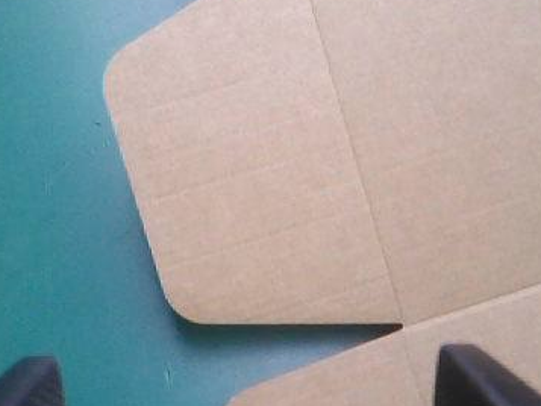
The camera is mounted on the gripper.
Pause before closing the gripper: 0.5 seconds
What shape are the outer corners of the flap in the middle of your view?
The flap's outer corners are rounded.
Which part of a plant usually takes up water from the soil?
The roots usually take up water from the soil.
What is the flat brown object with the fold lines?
It is a piece of cardboard, like an unfolded box.
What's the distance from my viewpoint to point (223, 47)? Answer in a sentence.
Looking through the camera, point (223, 47) is about 33.2 cm away.
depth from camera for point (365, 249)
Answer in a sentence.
The photo places point (365, 249) at a depth of 34.4 cm.
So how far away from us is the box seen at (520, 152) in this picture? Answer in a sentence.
The photo places the box seen at (520, 152) at a depth of 35.8 cm.
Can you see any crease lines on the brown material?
Yes, you can.
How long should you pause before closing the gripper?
0.5 seconds
